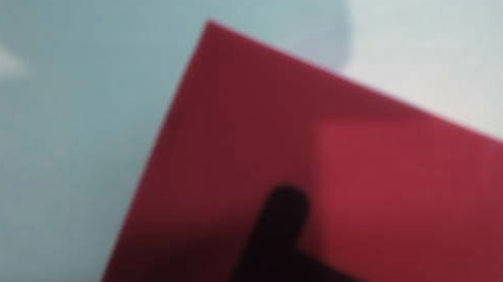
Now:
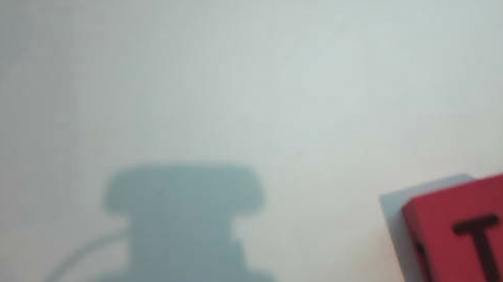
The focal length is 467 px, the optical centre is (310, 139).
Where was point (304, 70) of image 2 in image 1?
out of view
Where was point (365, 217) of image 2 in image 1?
out of view
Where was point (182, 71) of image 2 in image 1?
out of view
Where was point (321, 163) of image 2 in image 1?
out of view
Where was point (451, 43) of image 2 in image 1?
out of view
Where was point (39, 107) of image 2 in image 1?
out of view
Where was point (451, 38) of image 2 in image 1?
out of view
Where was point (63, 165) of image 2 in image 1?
out of view
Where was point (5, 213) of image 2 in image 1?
out of view
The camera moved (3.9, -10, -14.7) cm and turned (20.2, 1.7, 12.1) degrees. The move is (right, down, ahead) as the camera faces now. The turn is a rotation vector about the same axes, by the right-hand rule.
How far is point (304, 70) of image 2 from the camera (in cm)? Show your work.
In image 1: out of view, so can't triangulate
Depth ≈ 28.9 cm
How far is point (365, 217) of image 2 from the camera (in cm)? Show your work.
In image 1: out of view, so can't triangulate
Depth ≈ 26.8 cm
